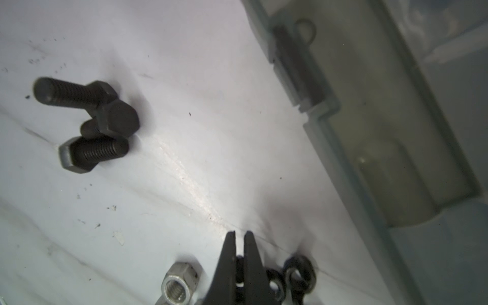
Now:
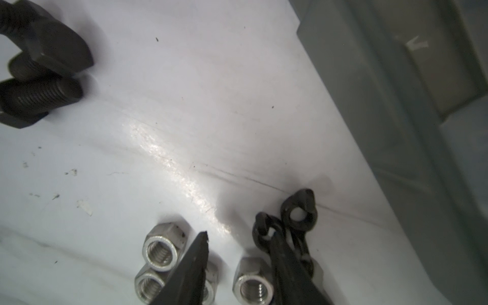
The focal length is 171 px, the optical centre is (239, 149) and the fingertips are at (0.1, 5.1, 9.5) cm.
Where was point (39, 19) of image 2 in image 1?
[108, 102]
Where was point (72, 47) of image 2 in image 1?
[127, 120]
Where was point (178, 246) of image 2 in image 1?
[191, 287]
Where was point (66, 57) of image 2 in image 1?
[122, 128]
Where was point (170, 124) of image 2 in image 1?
[193, 181]
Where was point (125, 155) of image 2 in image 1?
[155, 200]
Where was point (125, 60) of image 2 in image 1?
[164, 127]
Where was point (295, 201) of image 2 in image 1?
[295, 264]
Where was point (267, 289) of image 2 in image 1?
out of view
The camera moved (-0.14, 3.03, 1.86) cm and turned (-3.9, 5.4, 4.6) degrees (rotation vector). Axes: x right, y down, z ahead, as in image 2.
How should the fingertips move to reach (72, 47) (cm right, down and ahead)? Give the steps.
Same point in image 1: (127, 120)
Lens distortion: small
With the camera's turn undone = (127, 120) rotated by (3.9, -5.4, -4.6) degrees = (98, 116)
Shift in y = 116 - 47 = 69 px
Pixels from centre = 116 - 149 = -33 px
Depth = (focal length * move down - pixels from centre * move ahead) / shift = (171 * 3.03 - (-33) * 1.86) / 69 = (518.13 - (-61.38)) / 69 = 579.51 / 69 = 8.4 cm
Right of the camera ≈ -8.2 cm
Down from the camera ≈ -4.6 cm
Offset = (right, down, depth) - fingertips = (-8.2, -4.6, 8.4) - (0.1, 5.1, 9.5) = (-8.3, -9.7, -1.1) cm
Between the fingers? no
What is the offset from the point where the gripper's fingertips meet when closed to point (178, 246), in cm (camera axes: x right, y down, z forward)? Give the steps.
Same point in image 1: (191, 287)
Lens distortion: small, but non-square pixels can throw off triangulation
Depth by eye ≈ 10.6 cm
Right of the camera ≈ -3.8 cm
Down from the camera ≈ 5.7 cm
Offset = (right, down, depth) - fingertips = (-3.8, 5.7, 10.6) - (0.1, 5.1, 9.5) = (-3.9, 0.6, 1.1) cm
Between the fingers? maybe
